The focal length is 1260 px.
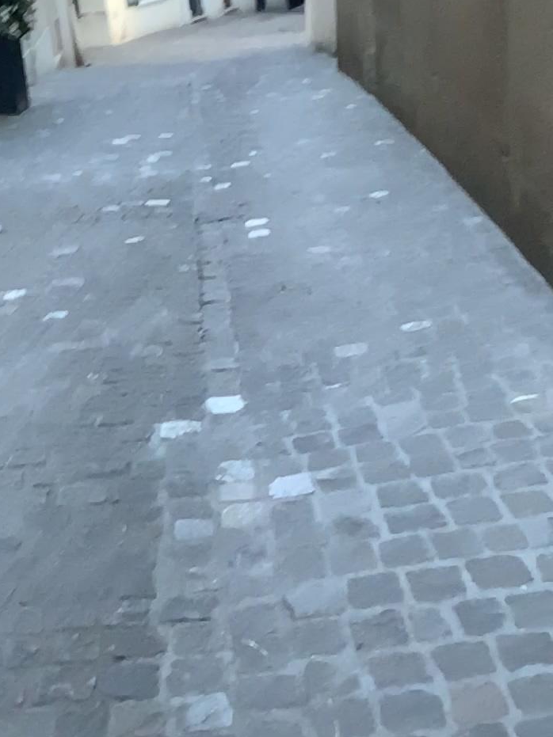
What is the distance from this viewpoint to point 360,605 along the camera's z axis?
2342 mm

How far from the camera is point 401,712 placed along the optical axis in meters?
2.02

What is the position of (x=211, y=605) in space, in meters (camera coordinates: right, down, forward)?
(-0.12, 0.44, 2.39)

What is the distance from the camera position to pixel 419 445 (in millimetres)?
2953

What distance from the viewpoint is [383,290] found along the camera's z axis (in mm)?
4083

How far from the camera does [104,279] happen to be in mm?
4494

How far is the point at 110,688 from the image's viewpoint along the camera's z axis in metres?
2.15

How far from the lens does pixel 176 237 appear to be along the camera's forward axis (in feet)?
16.2

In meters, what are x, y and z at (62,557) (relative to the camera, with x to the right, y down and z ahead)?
(-0.43, 0.38, 2.58)

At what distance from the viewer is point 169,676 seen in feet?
7.14

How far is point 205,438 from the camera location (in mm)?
3113

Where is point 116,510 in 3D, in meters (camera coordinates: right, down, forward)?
(-0.35, 0.31, 2.78)
